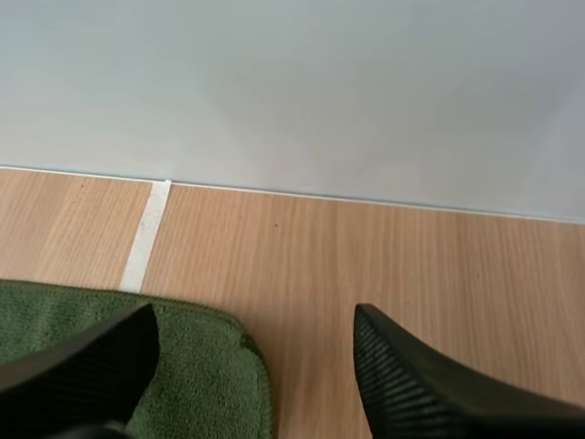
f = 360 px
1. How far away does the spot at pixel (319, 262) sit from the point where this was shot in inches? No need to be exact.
7
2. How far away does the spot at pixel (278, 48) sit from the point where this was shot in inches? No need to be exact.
4
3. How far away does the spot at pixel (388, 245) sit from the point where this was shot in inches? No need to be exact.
7
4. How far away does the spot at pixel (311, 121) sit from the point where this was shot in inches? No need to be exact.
5
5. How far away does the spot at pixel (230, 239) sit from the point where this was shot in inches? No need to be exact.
8
